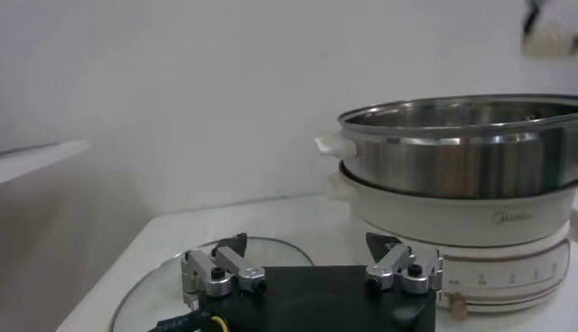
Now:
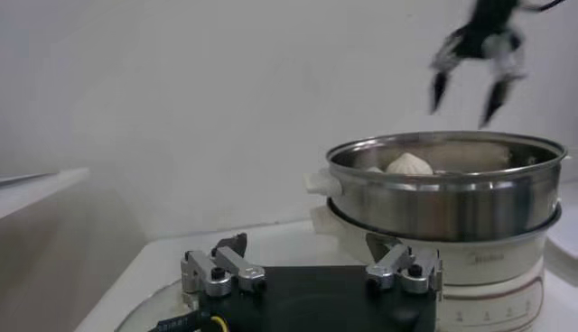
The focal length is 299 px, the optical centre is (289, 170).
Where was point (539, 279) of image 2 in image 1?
[567, 241]
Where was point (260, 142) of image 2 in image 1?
[265, 115]
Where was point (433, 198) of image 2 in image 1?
[453, 152]
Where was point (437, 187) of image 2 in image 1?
[458, 140]
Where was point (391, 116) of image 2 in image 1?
[401, 86]
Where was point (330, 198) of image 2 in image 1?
[342, 163]
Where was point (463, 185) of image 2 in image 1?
[487, 137]
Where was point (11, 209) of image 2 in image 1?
[9, 177]
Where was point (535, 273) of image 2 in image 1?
[562, 235]
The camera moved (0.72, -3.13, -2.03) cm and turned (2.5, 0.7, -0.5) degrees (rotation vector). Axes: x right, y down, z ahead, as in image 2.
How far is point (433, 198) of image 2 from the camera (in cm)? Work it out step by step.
Same point in image 1: (453, 152)
Lens distortion: small
Corrected for the turn = (453, 152) rotated by (-2.5, -0.7, 0.5) degrees = (448, 167)
Disparity in y = 167 − 198 = -31 px
Pixels from centre = 167 − 170 = -3 px
Depth = (focal length × move down − pixels from centre × move ahead) ÷ disparity = (299 × (-3.13) − (-3) × (-2.03)) ÷ (-31) = (-935.87 − 6.09) ÷ (-31) = -941.96 ÷ (-31) = 30.4 cm
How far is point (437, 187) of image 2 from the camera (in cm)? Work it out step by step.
Same point in image 1: (458, 140)
Lens distortion: small
Corrected for the turn = (458, 140) rotated by (-2.5, -0.7, 0.5) degrees = (453, 155)
Disparity in y = 155 − 187 = -32 px
Pixels from centre = 155 − 170 = -15 px
Depth = (focal length × move down − pixels from centre × move ahead) ÷ disparity = (299 × (-3.13) − (-15) × (-2.03)) ÷ (-32) = (-935.87 − 30.45) ÷ (-32) = -966.32 ÷ (-32) = 30.2 cm
